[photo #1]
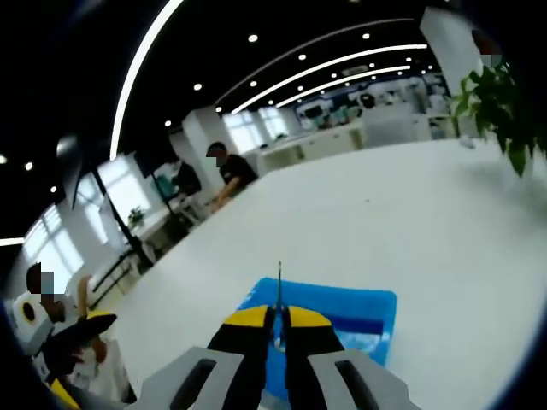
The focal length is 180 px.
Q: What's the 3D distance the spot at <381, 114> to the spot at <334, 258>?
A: The distance is about 1.325 m.
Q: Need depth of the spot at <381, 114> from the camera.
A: Around 1.022 m.
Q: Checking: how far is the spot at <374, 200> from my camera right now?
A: Looks like 0.381 m.
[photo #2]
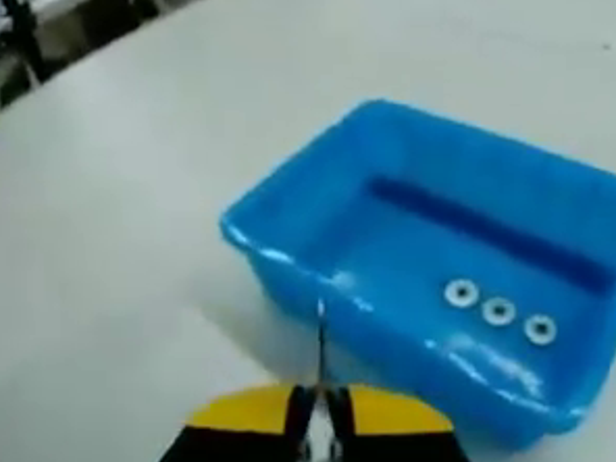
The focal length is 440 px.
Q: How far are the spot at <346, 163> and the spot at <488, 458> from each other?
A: roughly 0.172 m
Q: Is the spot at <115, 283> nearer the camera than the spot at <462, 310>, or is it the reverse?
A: Looks like the spot at <462, 310>.
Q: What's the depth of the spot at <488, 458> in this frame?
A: I'd estimate 0.152 m.
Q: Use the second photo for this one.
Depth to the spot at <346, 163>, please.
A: Estimated at 0.249 m.
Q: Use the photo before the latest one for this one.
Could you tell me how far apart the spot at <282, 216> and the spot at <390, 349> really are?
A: 0.423 m or so.
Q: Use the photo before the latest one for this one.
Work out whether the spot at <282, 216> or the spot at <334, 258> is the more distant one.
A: It's the spot at <282, 216>.
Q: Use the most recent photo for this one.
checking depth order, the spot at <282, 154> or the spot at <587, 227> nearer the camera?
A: The spot at <587, 227> is in front.
